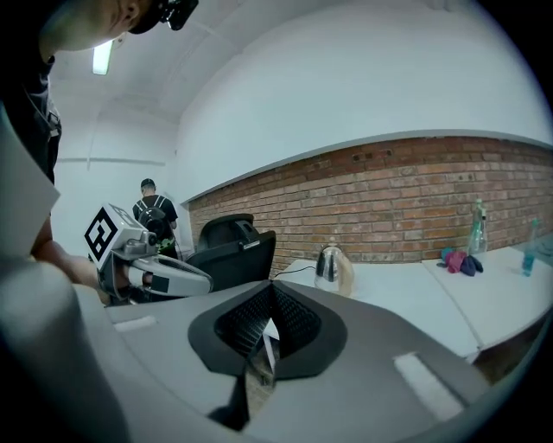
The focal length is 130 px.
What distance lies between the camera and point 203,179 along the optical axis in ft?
4.394

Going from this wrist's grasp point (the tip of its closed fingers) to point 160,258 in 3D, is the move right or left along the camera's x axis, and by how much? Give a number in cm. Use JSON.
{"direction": "left", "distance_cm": 16.7}

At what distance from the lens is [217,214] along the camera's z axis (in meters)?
1.471

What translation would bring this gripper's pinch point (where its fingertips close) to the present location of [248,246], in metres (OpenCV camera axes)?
(-0.099, 0.067, 0.409)

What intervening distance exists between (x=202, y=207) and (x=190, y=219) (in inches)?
20.14

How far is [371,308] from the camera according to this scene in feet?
0.170

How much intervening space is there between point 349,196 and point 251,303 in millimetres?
814

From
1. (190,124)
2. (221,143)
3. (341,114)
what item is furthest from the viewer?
(190,124)

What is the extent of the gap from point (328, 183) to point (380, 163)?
13.12 inches

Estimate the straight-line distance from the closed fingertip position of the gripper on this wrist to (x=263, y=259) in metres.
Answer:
0.614

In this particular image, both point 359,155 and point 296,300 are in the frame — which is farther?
point 359,155

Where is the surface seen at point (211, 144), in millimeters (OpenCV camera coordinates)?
(-683, -778, 1229)

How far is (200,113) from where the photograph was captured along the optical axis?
140.4 cm

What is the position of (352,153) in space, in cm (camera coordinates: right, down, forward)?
(47.2, -38.0, 68.1)

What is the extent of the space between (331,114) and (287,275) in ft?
3.116

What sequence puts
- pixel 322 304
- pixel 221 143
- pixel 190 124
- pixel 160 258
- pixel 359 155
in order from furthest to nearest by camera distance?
pixel 190 124, pixel 221 143, pixel 359 155, pixel 160 258, pixel 322 304

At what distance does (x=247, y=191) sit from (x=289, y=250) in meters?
0.635

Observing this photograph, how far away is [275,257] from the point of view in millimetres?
1051

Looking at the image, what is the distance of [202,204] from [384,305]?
77.48 inches

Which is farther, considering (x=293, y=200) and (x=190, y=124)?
(x=190, y=124)

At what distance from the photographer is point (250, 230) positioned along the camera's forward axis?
0.536 m

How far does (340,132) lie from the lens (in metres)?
0.586

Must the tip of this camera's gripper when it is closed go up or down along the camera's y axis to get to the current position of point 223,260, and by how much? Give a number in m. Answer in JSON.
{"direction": "down", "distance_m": 0.120}

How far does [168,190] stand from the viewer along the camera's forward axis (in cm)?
181.3

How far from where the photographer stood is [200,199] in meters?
1.689

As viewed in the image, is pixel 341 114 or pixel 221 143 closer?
pixel 341 114

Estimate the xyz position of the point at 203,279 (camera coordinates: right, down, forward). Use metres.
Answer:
(-0.092, 0.082, 0.147)
